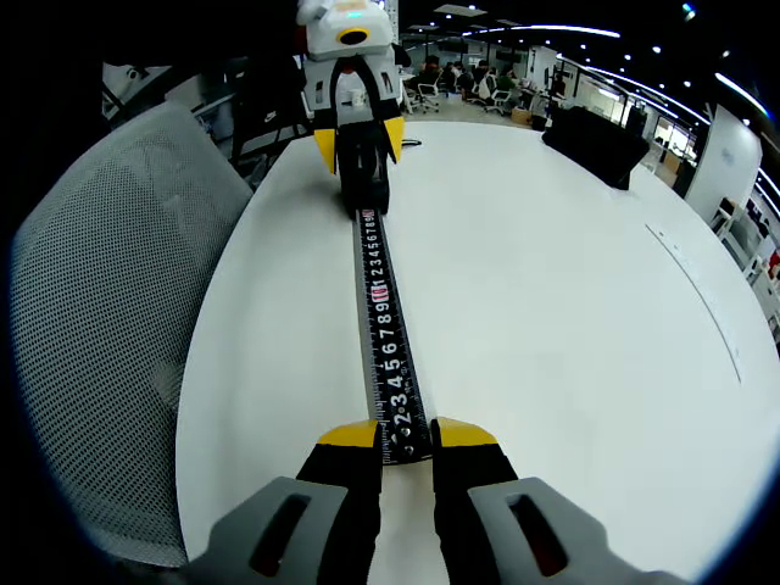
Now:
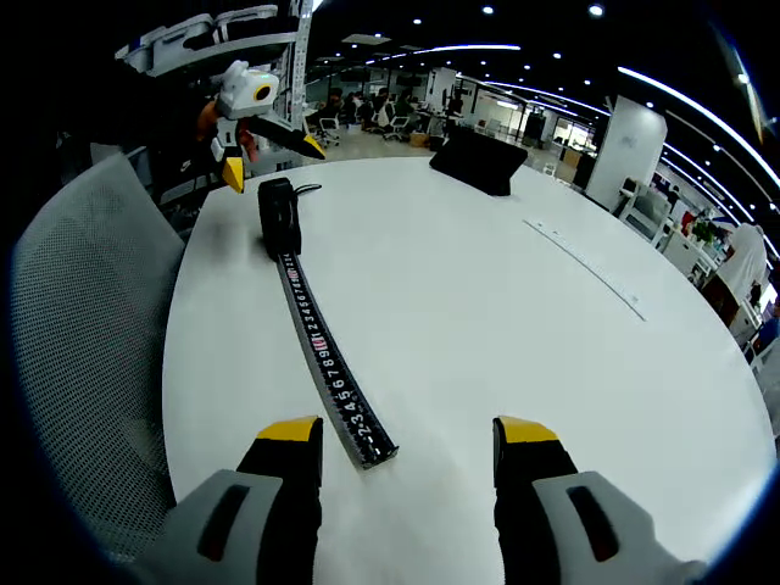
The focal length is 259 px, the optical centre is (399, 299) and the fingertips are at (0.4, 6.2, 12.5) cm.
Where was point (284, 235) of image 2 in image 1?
[366, 188]
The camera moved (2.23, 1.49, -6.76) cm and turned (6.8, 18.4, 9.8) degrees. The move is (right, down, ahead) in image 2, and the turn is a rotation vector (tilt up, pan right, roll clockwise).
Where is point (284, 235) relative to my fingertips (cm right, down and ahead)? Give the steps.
Same point in image 1: (366, 188)
Lens distortion: too large to triangulate
Depth by eye ≈ 26.9 cm
Right of the camera ≈ -13.2 cm
Down from the camera ≈ -7.3 cm
Offset = (right, down, depth) - fingertips = (-13.2, -7.3, 26.9) - (0.4, 6.2, 12.5) = (-13.6, -13.5, 14.4) cm
Between the fingers? no
